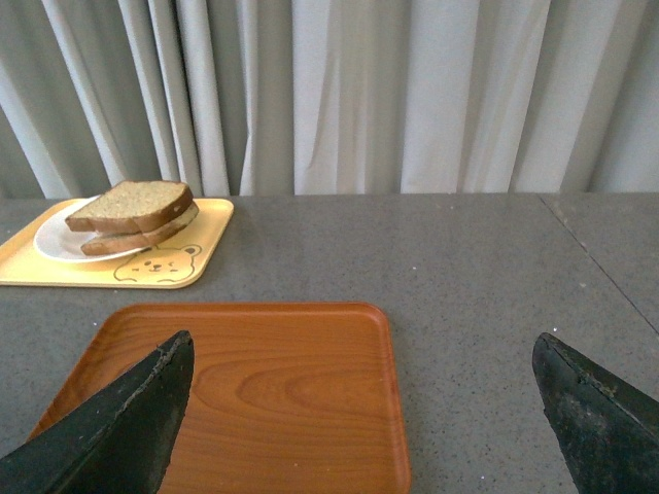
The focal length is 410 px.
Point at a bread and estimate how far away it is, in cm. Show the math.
Position in the image: (113, 242)
Opposite edges: (85, 254), (196, 215)
Apparent size = sqrt((196 - 85)^2 + (254 - 215)^2) = 118 px
Physical size: about 15.1 cm
Depth = focal length * physical size / apparent size = 410 * 15.1 / 118 = 52.5 cm
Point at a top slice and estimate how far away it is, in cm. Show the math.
Position in the image: (134, 206)
Opposite edges: (82, 207), (187, 207)
Apparent size = 187 - 82 = 105 px
Physical size: about 14.7 cm
Depth = focal length * physical size / apparent size = 410 * 14.7 / 105 = 57.4 cm
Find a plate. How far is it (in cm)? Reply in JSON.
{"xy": [56, 242], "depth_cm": 56.9}
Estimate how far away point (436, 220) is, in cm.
63.8
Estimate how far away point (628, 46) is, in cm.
58.3
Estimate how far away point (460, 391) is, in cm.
37.6
